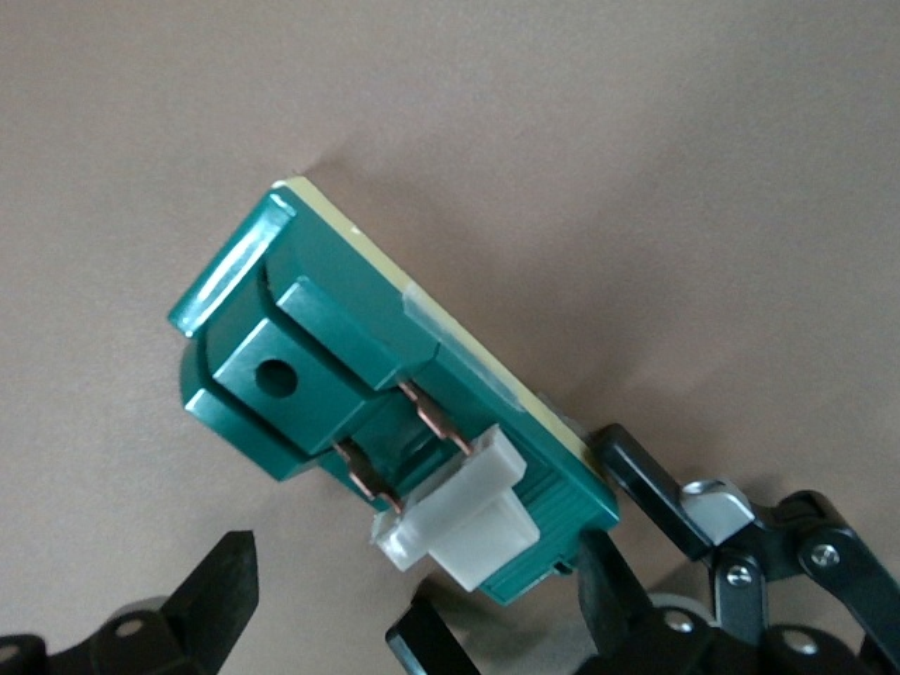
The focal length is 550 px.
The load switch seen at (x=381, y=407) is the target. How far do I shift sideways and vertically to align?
That's 0.6 centimeters to the left and 4.8 centimeters up.
